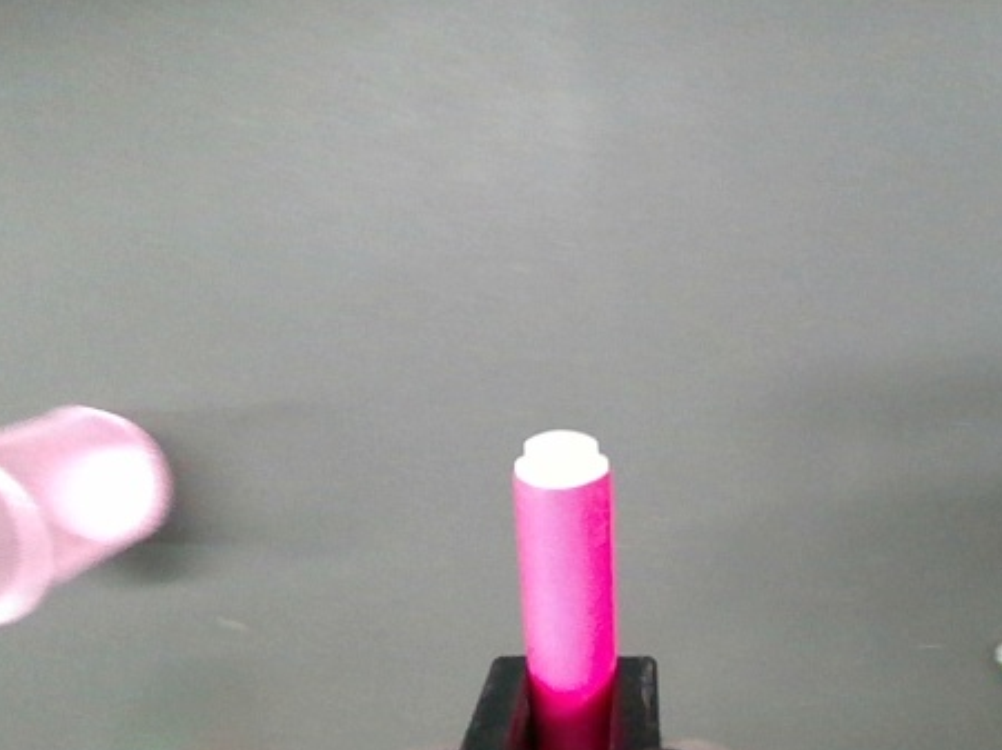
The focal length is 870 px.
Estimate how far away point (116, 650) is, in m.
0.53
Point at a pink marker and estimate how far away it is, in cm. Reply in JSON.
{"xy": [562, 475], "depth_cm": 13.7}
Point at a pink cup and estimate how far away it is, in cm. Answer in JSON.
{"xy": [27, 504], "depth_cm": 40.1}
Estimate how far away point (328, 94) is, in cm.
43.1
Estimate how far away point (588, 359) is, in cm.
44.7
